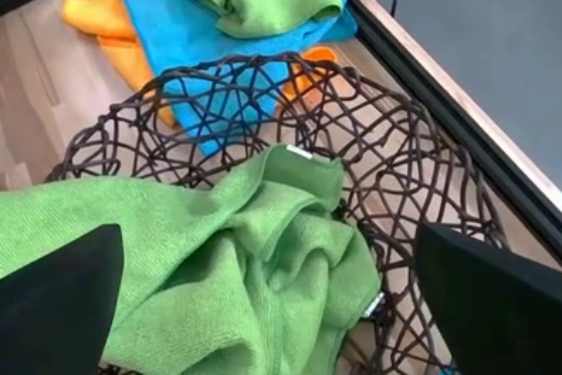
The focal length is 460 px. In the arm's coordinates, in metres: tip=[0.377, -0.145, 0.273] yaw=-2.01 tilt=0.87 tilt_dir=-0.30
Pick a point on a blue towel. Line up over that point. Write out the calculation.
Blue towel: pixel (183, 41)
Going straight down, the gripper lands at: (301, 352)
Gap right in the picture ≈ -0.100 m
Gap up in the picture ≈ 0.299 m
Picture right, in the arm's axes = (cos(yaw), sin(yaw)) = (cos(-2.01), sin(-2.01)) = (-0.425, -0.905)
Picture up, in the arm's axes = (-sin(yaw), cos(yaw)) = (0.905, -0.425)
Move = gap right × picture right + gap up × picture up = -0.100 × (-0.425, -0.905) + 0.299 × (0.905, -0.425) = (0.313, -0.037) m
Target = tip + move = (0.377, -0.145) + (0.313, -0.037) = (0.690, -0.182) m
Length of the move = √(0.313² + (-0.037)²) = 0.315 m
Lined up already (within 0.02 m)? 0.315 ≥ 0.02, so no
